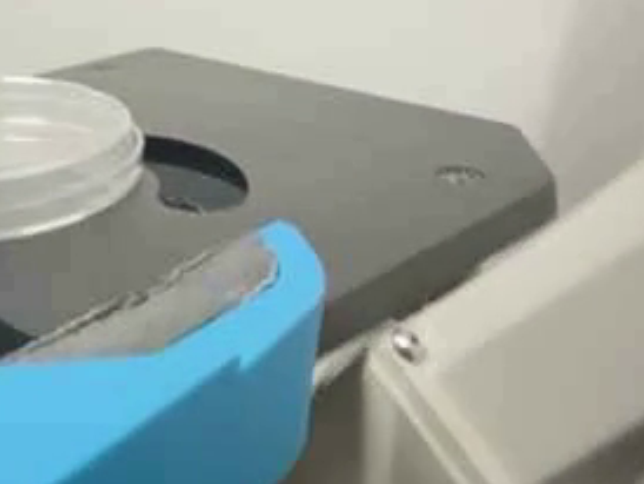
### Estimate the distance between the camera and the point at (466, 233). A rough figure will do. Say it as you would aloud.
two hundred fifty-eight millimetres

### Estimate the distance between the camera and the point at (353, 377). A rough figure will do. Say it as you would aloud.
two hundred twenty-three millimetres

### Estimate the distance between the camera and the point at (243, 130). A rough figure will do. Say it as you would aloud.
three hundred twenty-three millimetres

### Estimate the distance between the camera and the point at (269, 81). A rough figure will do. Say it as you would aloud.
three hundred eighty millimetres

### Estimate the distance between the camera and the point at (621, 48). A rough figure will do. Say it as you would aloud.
four hundred sixty-five millimetres

